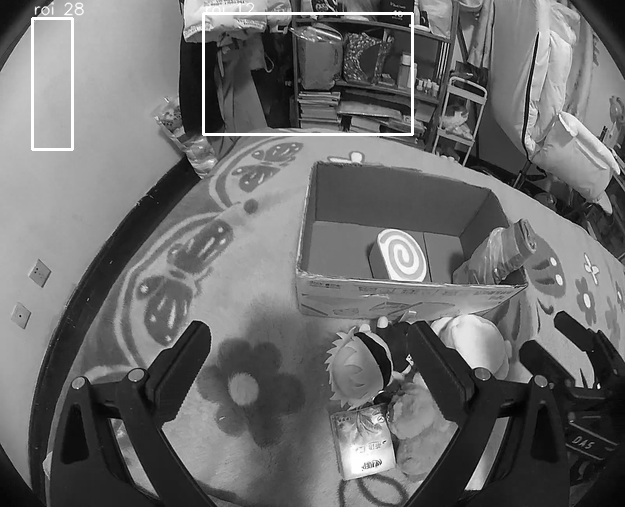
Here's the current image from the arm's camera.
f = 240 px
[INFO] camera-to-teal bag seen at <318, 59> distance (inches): 29.8
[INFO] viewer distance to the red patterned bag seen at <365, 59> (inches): 29.7
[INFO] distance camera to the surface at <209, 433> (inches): 7.4
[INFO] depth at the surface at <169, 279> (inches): 11.9
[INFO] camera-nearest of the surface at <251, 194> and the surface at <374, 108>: surface at <251, 194>
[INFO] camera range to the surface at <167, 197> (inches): 43.0
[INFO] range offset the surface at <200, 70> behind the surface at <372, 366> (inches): 19.3
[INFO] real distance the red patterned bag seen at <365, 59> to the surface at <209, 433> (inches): 48.1
